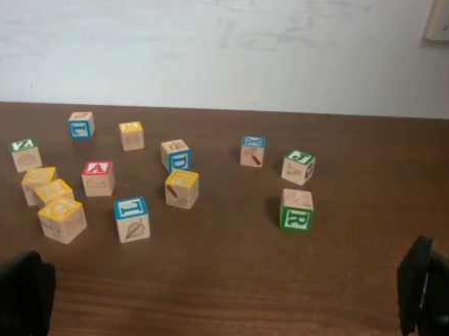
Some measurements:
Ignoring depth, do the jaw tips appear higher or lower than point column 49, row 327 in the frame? higher
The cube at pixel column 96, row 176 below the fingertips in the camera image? no
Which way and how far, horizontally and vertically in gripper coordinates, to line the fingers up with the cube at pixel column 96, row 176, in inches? 5.1 left, 4.6 down
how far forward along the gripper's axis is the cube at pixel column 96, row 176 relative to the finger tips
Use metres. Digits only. 0.263
